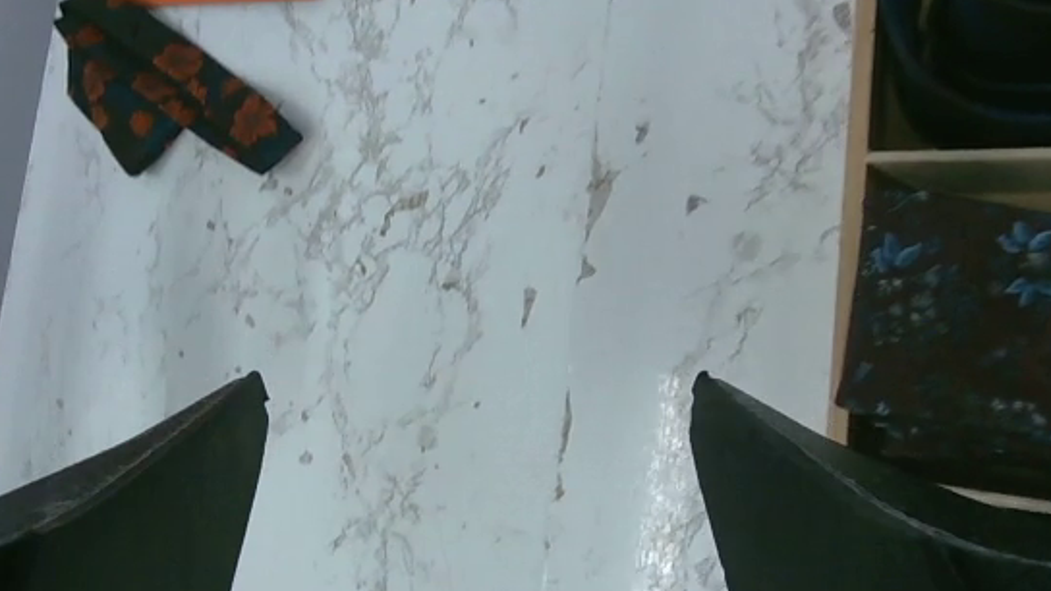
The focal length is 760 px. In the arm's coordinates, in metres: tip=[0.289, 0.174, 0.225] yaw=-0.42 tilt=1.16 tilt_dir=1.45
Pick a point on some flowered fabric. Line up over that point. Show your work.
Flowered fabric: at (976, 350)
Going straight down, the gripper lands at: (752, 420)
Offset right in the image ≈ 0.084 m
Offset up in the image ≈ 0.017 m
Image right, in the arm's axes = (cos(yaw), sin(yaw)) = (cos(-0.42), sin(-0.42)) = (0.913, -0.408)
Image up, in the arm's axes = (-sin(yaw), cos(yaw)) = (0.408, 0.913)
Move = offset right · image right + offset up · image up = 0.084 · (0.913, -0.408) + 0.017 · (0.408, 0.913) = (0.084, -0.019) m
Goal = tip + move = (0.289, 0.174) + (0.084, -0.019) = (0.373, 0.155) m
Length of the move = √(0.084² + (-0.019)²) = 0.086 m
Lined up before the move (within 0.02 m)? 0.086 ≥ 0.02, so no
